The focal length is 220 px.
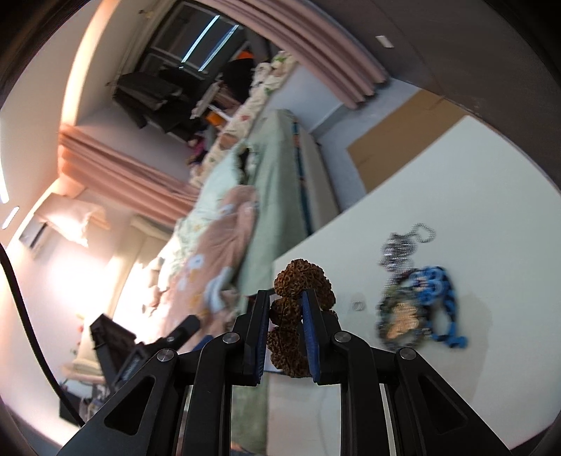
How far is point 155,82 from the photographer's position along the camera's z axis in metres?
1.48

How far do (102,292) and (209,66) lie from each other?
2.68 metres

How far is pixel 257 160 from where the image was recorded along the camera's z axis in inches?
36.73

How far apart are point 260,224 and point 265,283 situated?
0.21 m

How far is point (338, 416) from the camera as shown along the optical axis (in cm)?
17.4

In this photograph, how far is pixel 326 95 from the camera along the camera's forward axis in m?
1.34

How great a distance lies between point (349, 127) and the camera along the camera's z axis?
1.33 m

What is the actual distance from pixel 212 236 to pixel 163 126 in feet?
5.67

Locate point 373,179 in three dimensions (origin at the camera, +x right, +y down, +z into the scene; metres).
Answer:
(0.426, -0.293, 0.934)

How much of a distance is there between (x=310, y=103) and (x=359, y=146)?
601mm

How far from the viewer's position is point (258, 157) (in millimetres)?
955

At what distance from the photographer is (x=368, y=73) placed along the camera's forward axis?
3.570ft

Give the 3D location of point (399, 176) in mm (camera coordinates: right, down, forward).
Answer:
(163, -91, 264)

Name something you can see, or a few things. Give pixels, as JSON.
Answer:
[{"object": "silver chain", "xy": [403, 246]}, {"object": "blue bead bracelet", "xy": [435, 284]}, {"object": "brown seed-bead bracelet", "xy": [298, 281]}]

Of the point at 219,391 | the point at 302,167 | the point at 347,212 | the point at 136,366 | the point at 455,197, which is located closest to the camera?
the point at 219,391

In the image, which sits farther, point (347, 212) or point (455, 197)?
point (347, 212)

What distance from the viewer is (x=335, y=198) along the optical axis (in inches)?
44.19

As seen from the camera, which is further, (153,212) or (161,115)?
(153,212)
